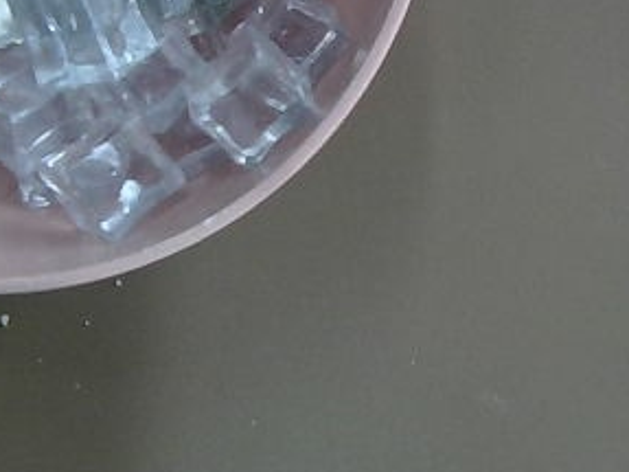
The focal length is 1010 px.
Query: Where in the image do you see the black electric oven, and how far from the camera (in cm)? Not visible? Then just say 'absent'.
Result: absent
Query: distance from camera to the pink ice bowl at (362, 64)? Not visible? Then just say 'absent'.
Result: 22.1 cm
